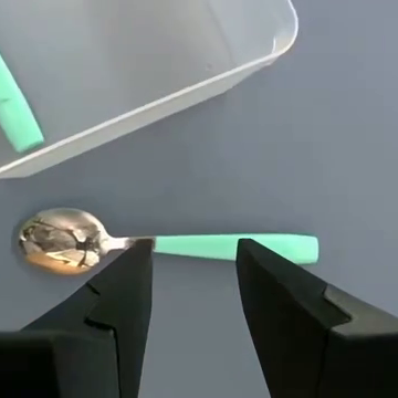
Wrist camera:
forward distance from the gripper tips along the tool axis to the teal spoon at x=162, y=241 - 11 cm
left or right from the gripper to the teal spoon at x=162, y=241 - left
